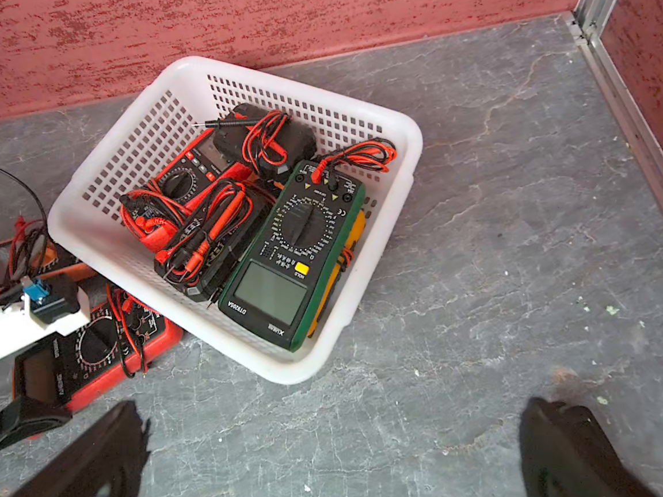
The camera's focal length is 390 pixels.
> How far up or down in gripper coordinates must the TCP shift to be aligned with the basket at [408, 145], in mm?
Down 33 millimeters.
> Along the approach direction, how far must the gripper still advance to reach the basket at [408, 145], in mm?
Approximately 298 millimeters.
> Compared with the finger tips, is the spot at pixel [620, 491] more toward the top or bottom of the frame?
Bottom.
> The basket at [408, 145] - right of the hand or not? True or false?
true
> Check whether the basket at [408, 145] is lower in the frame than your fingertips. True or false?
False.
